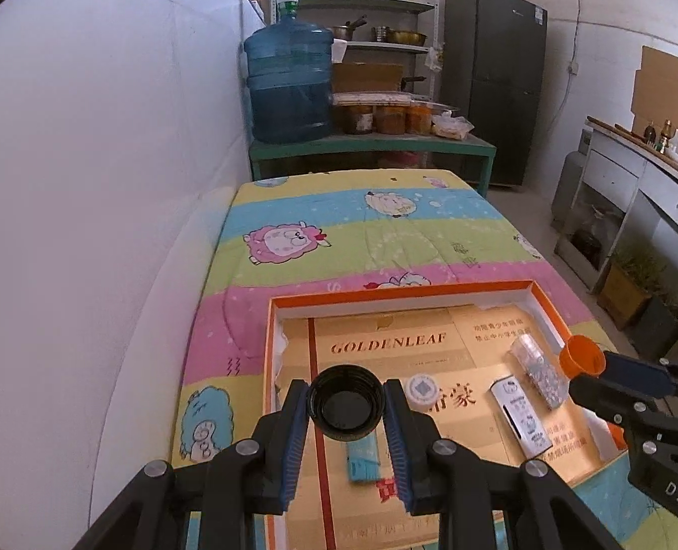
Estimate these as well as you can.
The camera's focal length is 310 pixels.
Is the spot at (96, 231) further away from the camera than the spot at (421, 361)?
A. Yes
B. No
B. No
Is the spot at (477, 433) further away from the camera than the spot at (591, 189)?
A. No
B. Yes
A. No
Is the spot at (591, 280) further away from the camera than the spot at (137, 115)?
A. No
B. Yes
B. Yes
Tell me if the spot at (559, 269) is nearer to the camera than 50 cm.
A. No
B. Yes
A. No
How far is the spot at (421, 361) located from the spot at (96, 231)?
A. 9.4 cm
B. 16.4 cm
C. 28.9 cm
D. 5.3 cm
C. 28.9 cm
